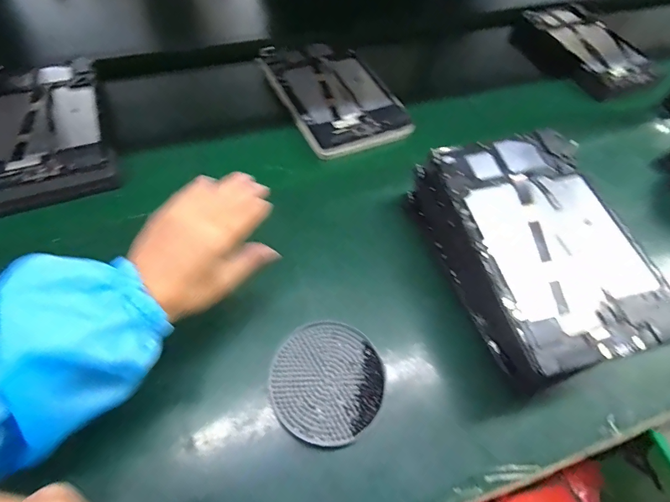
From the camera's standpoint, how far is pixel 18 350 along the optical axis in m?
0.218

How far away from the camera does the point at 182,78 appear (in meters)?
0.593

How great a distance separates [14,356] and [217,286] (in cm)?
13.1

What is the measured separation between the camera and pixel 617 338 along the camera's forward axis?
323 mm

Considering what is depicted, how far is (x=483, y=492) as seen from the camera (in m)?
0.348

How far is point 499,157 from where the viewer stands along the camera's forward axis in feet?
1.340

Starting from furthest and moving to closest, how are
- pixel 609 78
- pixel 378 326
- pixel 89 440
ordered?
pixel 609 78 → pixel 378 326 → pixel 89 440

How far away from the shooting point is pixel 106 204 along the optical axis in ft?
1.535

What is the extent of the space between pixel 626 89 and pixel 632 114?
0.054 meters

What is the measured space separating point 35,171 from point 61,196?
0.041 m

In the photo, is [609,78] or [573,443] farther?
[609,78]

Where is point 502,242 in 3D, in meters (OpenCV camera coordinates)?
(0.159, -0.008, 0.365)

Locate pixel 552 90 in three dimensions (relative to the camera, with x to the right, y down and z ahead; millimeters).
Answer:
(368, -272, 654)

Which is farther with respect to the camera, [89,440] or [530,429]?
[530,429]

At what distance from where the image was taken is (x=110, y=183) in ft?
1.507

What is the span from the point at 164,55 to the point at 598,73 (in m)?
0.732

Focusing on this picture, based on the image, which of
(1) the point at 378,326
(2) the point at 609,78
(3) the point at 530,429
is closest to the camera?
(3) the point at 530,429

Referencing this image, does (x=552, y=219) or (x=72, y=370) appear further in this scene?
(x=552, y=219)

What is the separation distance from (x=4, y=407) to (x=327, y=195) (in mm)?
392

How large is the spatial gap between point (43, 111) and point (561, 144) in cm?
64.7

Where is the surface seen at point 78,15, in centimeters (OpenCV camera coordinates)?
(-53.1, -48.5, 75.0)

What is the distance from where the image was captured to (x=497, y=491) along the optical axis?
35.0 centimetres

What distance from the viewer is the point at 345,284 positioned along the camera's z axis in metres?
0.473
